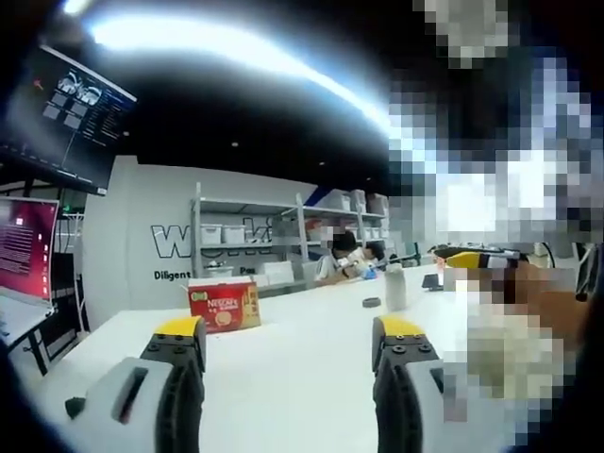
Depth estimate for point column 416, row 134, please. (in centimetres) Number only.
242.2

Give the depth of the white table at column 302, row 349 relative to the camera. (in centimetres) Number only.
42.9

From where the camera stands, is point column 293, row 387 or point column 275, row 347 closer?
point column 293, row 387

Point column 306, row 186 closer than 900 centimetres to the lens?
yes

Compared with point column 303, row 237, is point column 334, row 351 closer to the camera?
yes

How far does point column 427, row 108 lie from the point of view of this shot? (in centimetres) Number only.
183.5

